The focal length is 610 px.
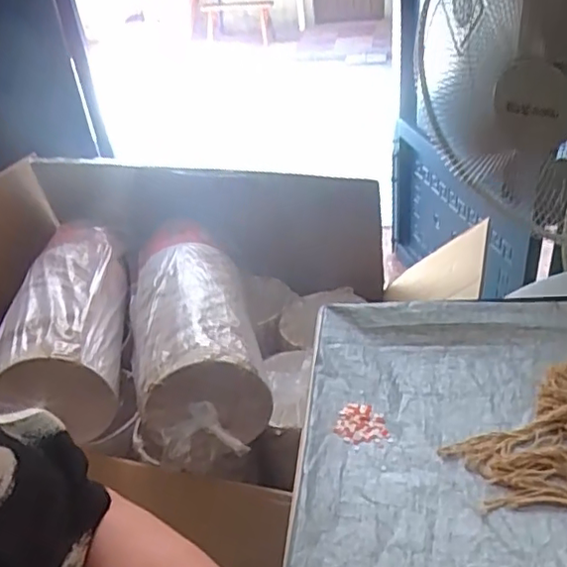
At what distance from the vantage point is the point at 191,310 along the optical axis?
2.627ft

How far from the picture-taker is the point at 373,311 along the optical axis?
69.4 cm

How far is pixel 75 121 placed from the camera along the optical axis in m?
1.786

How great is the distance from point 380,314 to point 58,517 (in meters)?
0.441

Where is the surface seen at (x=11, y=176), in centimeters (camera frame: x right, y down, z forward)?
(-48.6, -19.0, 110.7)

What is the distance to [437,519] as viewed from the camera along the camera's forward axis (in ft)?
1.626

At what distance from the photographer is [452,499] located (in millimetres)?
512

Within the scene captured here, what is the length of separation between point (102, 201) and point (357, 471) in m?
0.799

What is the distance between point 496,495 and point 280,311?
1.967 ft

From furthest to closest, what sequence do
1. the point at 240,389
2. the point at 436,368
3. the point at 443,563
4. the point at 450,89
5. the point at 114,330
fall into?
the point at 450,89 → the point at 114,330 → the point at 240,389 → the point at 436,368 → the point at 443,563

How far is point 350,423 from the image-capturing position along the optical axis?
0.587 meters

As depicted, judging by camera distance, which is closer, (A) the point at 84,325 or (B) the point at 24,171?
(A) the point at 84,325

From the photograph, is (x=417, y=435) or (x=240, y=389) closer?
(x=417, y=435)

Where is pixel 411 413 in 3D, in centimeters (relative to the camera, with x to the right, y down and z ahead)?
(12.7, 12.8, 59.3)

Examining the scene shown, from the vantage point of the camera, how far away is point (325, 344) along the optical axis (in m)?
0.668

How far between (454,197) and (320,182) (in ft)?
2.073

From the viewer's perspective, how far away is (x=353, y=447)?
0.567 metres

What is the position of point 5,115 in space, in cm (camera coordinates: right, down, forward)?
(-81.4, -49.1, 182.1)

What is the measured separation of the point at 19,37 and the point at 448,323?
1.517 m

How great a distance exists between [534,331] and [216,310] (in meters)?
0.392

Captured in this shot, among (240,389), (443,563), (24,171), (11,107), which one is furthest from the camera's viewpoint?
(11,107)

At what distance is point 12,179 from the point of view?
3.634ft

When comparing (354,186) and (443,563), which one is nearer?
(443,563)
